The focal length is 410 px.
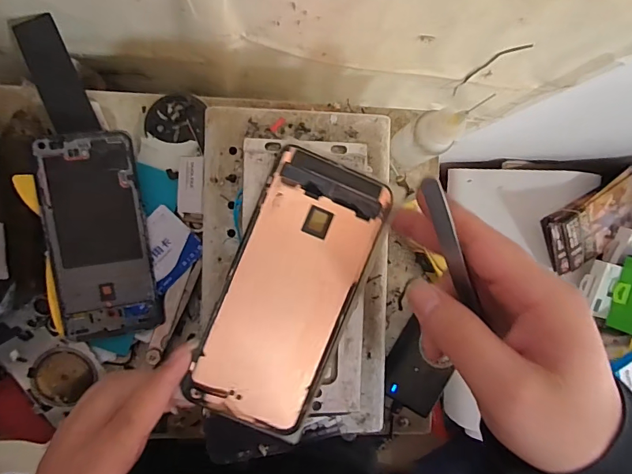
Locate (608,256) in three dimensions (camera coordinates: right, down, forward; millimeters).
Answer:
(592, 41, 848)

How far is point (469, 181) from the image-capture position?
89.8cm

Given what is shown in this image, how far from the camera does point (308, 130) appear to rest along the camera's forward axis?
0.986 ft

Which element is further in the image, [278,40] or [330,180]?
[278,40]

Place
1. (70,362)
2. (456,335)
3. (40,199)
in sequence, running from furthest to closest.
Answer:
(70,362) → (40,199) → (456,335)

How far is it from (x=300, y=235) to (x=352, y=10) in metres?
0.208

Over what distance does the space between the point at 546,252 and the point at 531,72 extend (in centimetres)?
52.0

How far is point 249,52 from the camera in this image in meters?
0.405

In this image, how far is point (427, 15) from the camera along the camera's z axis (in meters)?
0.340

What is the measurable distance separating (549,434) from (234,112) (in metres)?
0.261

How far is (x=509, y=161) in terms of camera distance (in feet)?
2.875

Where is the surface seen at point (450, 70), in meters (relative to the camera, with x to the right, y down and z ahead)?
(0.138, -0.172, 0.431)

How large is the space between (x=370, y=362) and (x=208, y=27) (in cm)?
30.8

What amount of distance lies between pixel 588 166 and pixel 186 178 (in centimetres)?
85.0

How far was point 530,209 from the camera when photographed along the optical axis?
33.67 inches

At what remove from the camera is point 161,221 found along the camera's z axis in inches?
13.64

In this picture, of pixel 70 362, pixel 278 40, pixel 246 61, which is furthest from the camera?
pixel 246 61

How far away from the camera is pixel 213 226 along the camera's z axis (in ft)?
0.966

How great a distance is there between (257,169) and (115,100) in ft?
0.646

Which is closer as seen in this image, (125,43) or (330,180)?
(330,180)

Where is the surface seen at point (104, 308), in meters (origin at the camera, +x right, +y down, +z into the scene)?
(-0.175, 0.059, 0.338)

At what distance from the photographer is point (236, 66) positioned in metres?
0.433

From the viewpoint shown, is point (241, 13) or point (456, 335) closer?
point (456, 335)
